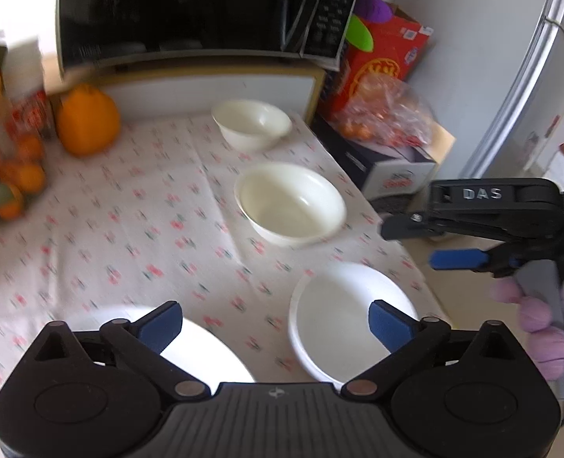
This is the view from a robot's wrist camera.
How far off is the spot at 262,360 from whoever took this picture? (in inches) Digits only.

8.7

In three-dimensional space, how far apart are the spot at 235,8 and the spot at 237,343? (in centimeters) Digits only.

41.7

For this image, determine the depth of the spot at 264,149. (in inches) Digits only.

16.4

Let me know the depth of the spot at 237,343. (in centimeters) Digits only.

22.8

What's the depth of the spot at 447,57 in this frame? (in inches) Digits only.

23.2

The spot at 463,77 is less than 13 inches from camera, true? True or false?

False

